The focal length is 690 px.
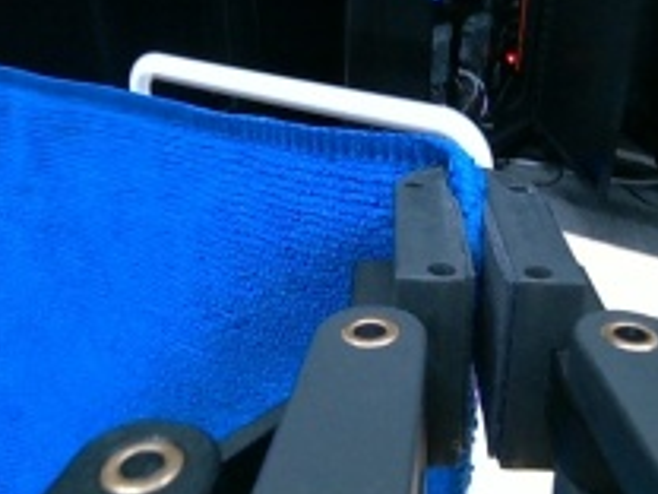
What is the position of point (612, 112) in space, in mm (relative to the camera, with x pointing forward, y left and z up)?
(1487, -645, 305)

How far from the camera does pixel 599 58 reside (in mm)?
1540

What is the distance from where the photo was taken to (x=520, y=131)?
2.045 m

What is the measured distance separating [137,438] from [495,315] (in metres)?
0.042

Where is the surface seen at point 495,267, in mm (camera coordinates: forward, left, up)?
(83, -20, -2)

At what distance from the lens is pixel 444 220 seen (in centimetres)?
9.2

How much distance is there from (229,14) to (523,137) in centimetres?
104.8

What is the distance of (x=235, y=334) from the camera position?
160 millimetres

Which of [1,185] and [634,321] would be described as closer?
[634,321]

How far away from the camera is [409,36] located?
156.2 cm

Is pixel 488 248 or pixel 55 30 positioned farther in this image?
pixel 55 30

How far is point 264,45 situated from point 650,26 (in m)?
1.059

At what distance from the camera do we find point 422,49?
5.244 feet

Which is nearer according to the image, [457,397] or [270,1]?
[457,397]

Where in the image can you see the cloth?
(52, 299)

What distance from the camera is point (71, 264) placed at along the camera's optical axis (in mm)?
186

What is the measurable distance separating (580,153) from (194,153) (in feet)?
5.520

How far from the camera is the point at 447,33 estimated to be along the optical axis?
181.4 centimetres
